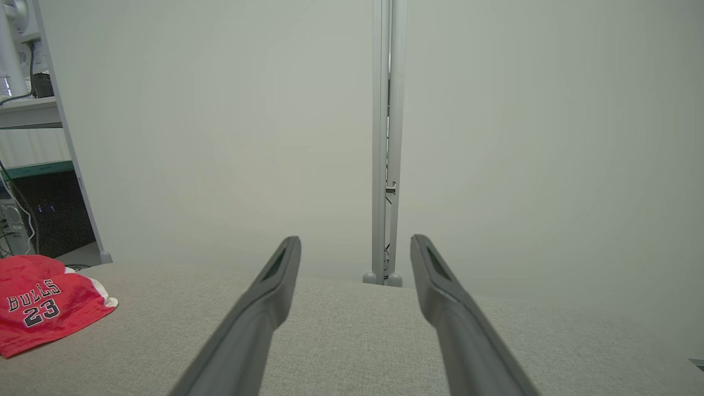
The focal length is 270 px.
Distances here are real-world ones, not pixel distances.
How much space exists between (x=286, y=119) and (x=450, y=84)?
40.5cm

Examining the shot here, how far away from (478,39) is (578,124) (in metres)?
0.28

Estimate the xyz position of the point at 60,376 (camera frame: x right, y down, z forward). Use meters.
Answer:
(-0.312, 0.193, 0.269)

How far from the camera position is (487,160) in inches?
24.88

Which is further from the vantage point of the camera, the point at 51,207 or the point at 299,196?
the point at 51,207

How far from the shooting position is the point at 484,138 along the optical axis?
62.1 centimetres

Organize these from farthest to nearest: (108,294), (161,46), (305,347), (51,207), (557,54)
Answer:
(51,207) > (161,46) > (557,54) > (108,294) > (305,347)

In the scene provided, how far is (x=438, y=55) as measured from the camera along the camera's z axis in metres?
0.60

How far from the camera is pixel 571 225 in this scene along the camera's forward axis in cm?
62.3

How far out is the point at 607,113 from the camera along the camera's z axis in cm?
55.4

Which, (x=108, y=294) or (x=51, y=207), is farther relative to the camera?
(x=51, y=207)

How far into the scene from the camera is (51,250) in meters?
1.10

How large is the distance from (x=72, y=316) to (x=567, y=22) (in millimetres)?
992

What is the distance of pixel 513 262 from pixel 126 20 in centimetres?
120.9

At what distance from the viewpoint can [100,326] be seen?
34.9cm

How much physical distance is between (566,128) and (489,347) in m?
0.70

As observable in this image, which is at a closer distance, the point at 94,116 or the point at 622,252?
the point at 622,252

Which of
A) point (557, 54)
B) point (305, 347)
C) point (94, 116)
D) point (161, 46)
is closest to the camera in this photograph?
point (305, 347)

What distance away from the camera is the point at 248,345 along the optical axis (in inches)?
2.59

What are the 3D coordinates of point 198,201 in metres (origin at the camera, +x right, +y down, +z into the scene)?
(-0.454, 0.012, 0.805)

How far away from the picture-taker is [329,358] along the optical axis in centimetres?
29.9

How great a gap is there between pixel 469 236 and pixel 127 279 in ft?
2.45

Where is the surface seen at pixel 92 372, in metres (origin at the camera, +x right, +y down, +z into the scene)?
(-0.279, 0.189, 0.276)
